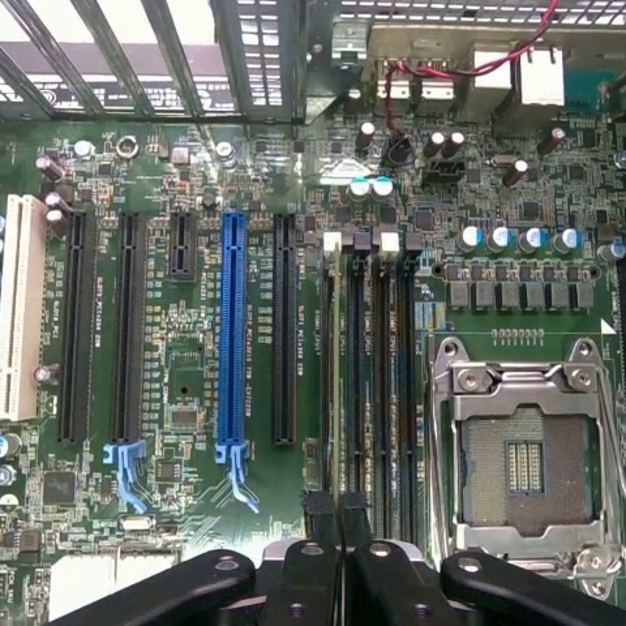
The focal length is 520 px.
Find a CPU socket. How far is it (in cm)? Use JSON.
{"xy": [526, 458], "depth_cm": 20.4}
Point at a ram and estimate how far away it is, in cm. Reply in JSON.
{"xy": [335, 376], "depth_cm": 20.3}
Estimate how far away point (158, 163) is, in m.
0.216
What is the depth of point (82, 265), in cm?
20.7
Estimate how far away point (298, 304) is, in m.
0.211
